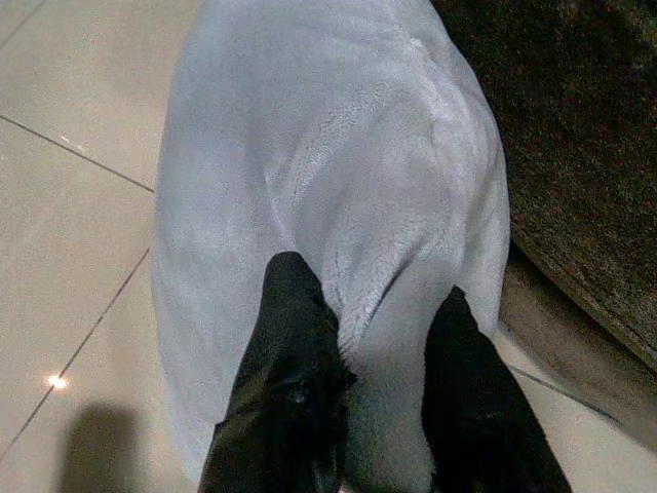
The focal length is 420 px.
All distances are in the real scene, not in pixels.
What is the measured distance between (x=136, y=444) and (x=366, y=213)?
0.494 meters

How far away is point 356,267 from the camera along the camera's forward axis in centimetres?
6.7

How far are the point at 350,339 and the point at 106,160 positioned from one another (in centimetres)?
65.3

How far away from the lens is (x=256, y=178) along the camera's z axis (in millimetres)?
120

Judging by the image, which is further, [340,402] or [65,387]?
[65,387]

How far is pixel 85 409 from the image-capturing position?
48.1cm

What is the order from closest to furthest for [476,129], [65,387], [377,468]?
[377,468] → [476,129] → [65,387]

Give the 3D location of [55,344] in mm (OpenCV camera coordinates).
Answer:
(-338, 125, 517)

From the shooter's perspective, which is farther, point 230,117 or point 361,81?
point 230,117

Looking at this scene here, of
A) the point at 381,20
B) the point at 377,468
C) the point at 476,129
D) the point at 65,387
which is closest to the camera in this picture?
the point at 377,468

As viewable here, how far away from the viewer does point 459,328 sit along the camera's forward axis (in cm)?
6.5

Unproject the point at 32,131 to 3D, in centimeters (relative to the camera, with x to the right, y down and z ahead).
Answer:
(-47.2, -17.8, 66.4)

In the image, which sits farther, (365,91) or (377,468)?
(365,91)

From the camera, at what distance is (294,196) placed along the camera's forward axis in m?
0.105

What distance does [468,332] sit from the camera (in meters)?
0.064

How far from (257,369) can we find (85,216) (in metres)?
0.615

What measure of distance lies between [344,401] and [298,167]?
6.4 cm

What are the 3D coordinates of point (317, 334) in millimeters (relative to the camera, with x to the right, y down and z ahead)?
(-2, 13, 61)

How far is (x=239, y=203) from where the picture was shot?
122mm

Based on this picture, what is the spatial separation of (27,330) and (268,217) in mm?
570

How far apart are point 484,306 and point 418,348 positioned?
6.0 centimetres

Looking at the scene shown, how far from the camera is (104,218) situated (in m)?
0.571

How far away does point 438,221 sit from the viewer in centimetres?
7.1
